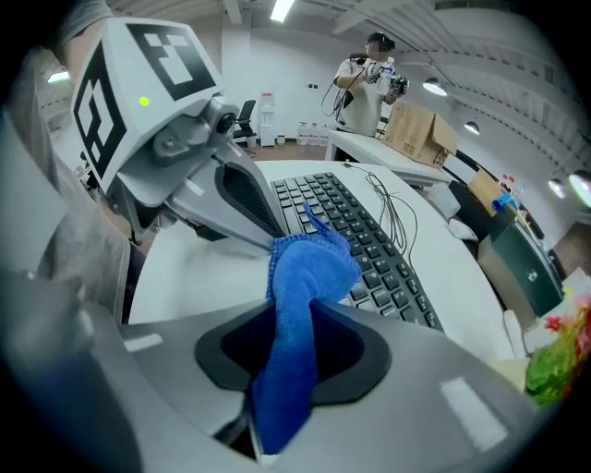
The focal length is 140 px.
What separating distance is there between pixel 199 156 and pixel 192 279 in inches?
5.26

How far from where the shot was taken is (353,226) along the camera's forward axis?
0.550 ft

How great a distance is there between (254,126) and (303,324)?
3488 millimetres

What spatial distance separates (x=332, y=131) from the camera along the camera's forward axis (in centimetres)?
80.5

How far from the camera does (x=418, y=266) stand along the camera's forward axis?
0.535 feet

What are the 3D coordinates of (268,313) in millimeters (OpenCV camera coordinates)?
(-19, 54, 84)

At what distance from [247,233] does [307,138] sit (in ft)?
11.86

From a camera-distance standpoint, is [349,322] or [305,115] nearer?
[349,322]

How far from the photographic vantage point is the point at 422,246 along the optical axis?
190 mm

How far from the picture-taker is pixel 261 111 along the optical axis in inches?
87.59

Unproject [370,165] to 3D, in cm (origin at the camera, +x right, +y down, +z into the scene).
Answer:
(24.5, -22.3, 40.4)

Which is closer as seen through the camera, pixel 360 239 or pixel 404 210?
pixel 360 239

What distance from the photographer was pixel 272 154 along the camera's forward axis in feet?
7.98

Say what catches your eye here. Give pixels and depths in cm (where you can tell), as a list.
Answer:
- blue cloth (300, 305): 9.4 cm
- person (367, 83)

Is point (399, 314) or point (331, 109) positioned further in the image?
point (331, 109)

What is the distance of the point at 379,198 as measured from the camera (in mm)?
272

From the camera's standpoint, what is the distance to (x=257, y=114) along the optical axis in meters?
2.32

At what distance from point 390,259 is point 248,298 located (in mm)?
159
